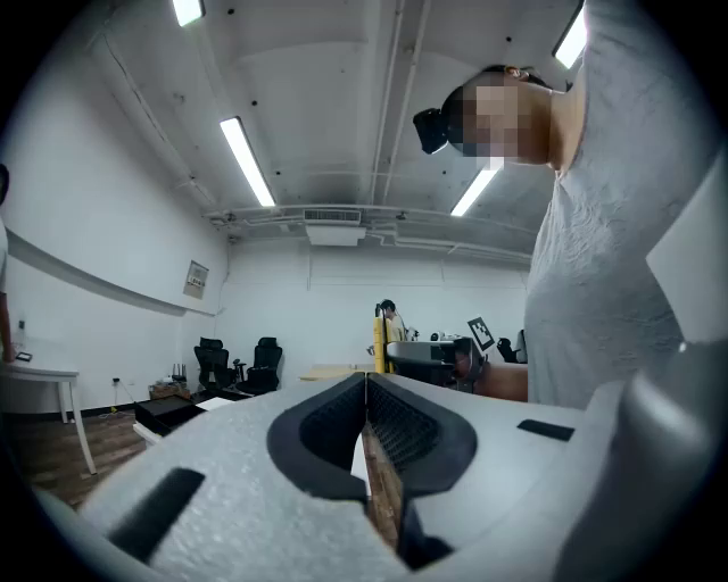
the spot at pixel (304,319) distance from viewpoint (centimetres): 282.4
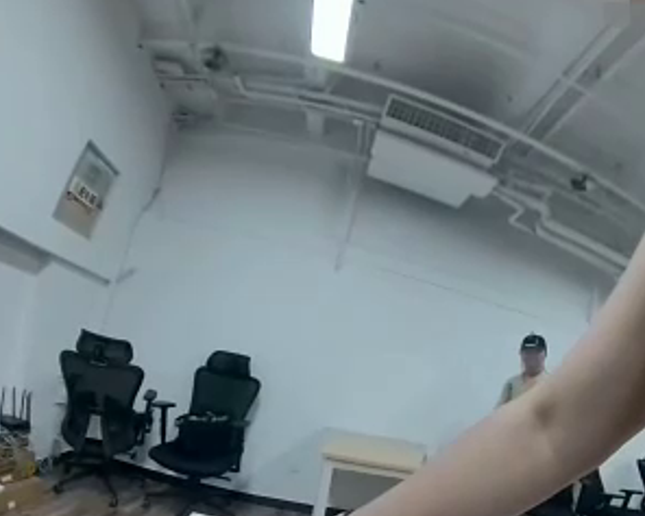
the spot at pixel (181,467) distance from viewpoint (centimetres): 174.5
